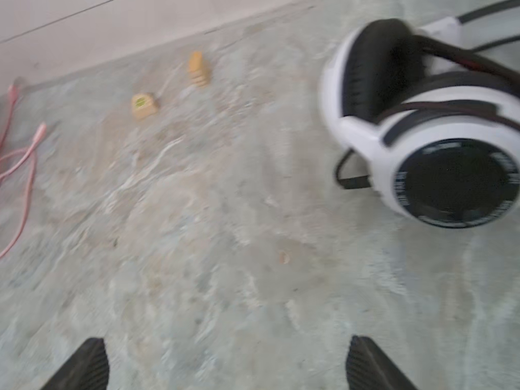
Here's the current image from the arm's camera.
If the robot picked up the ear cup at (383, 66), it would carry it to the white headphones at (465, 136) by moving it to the right in the frame.
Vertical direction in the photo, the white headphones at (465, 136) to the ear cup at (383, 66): up.
